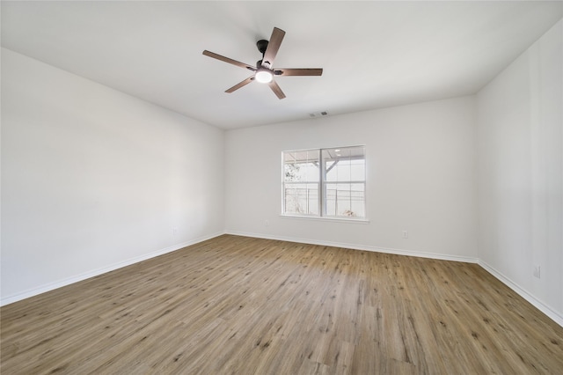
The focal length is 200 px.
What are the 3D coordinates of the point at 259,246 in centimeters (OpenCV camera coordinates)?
(-46, 126, 420)

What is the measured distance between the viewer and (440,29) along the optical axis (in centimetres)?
189

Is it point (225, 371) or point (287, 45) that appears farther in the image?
point (287, 45)

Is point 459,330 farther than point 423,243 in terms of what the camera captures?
No

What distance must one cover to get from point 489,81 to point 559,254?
2.44 m

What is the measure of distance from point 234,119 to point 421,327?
452cm

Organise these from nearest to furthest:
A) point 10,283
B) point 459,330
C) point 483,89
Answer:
1. point 459,330
2. point 10,283
3. point 483,89

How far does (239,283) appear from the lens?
8.52ft

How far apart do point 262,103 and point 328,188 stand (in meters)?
2.25

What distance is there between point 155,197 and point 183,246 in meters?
1.19

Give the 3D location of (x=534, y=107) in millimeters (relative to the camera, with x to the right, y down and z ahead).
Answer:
(2743, -863, 2148)

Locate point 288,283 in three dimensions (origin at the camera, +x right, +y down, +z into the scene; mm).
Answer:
(88, 1268, 2631)

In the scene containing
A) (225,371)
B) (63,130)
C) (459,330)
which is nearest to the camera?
(225,371)

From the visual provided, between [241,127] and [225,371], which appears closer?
[225,371]

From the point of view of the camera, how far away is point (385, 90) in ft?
10.2

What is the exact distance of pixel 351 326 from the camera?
1.81 meters

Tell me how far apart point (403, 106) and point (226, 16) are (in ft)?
11.1

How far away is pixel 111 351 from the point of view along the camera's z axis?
1.53m

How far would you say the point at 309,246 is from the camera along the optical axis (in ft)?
14.0

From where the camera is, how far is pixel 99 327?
1.81 m

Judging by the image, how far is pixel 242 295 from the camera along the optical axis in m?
2.32

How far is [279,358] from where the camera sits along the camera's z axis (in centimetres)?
146

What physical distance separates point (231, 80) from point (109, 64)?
1474 mm
